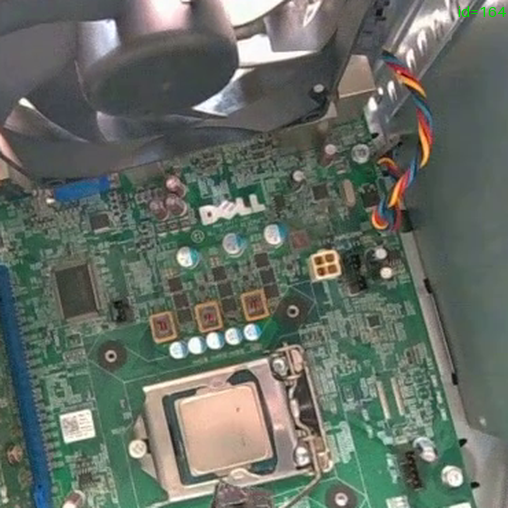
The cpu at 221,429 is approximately 3 centimetres in width.
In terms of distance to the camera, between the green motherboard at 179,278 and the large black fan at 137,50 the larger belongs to the green motherboard.
